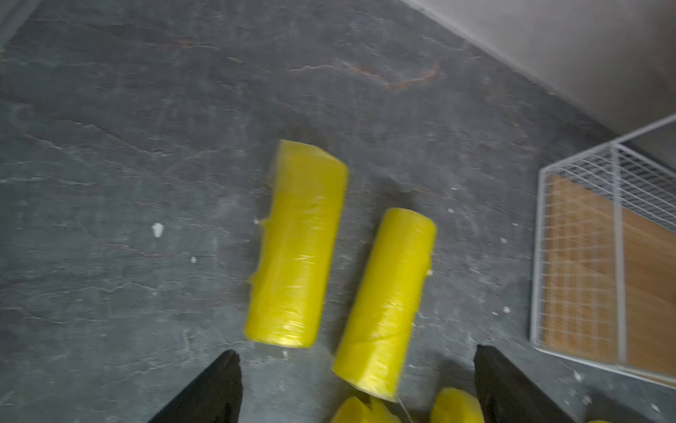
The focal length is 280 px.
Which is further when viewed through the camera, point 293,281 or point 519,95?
point 519,95

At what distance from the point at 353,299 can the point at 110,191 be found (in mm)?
205

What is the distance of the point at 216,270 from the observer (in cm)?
22.8

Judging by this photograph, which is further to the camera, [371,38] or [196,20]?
[371,38]

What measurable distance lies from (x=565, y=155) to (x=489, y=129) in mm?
124

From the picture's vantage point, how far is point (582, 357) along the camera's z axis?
25.7 cm

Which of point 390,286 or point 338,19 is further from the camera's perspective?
point 338,19

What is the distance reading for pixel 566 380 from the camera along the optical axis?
281mm

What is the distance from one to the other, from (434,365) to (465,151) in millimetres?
213

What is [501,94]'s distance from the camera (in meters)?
0.34

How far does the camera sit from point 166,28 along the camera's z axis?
25.8 centimetres

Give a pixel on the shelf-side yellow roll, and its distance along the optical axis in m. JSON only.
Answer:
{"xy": [384, 299], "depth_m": 0.209}

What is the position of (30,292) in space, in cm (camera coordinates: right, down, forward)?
(-20.2, 5.0, 20.1)

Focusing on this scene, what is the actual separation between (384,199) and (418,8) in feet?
0.80

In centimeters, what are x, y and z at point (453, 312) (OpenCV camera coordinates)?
(11.5, 9.3, 26.6)

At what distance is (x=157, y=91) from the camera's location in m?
0.24

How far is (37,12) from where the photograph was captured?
237 millimetres

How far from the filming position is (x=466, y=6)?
34.0 cm
